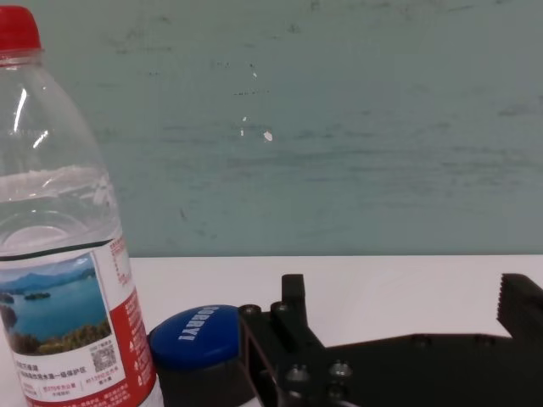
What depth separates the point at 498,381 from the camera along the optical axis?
0.335 ft

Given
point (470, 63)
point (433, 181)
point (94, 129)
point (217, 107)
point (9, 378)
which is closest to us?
point (9, 378)

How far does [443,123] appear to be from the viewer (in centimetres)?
45.2

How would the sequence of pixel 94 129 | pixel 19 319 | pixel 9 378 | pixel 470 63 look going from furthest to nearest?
pixel 94 129
pixel 470 63
pixel 9 378
pixel 19 319

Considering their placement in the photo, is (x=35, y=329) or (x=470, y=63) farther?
(x=470, y=63)

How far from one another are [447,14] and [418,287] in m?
0.225

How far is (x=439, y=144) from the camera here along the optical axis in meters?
0.458

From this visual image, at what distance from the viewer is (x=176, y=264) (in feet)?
1.797

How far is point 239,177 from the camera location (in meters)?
0.521

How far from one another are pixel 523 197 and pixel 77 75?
44.5cm

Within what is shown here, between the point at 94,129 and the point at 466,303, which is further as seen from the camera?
the point at 94,129

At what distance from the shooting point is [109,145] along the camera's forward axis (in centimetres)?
54.8

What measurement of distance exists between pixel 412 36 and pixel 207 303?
0.944 ft

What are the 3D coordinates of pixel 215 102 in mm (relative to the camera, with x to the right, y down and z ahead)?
(-61, -106, 500)

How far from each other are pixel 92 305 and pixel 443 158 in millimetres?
338

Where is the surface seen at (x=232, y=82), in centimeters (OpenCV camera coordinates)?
(-4.4, -12.2, 48.9)

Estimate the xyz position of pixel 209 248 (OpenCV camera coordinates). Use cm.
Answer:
(-7.5, 4.1, 55.9)

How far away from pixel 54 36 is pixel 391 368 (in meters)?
0.527

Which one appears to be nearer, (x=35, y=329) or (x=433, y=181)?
(x=35, y=329)

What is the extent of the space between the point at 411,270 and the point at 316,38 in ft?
0.733

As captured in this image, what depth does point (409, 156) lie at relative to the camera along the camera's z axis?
0.469 meters

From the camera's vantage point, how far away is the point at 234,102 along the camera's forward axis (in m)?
0.495

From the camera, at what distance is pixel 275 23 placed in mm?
460
